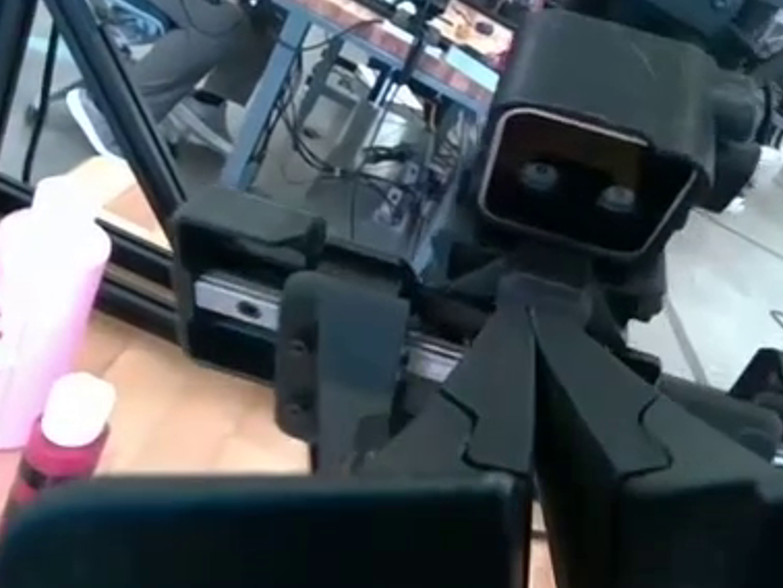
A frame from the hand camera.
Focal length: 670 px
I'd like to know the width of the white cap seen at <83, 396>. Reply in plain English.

A grasp on the white cap seen at <83, 396> requires a jaw opening of about 1 in.

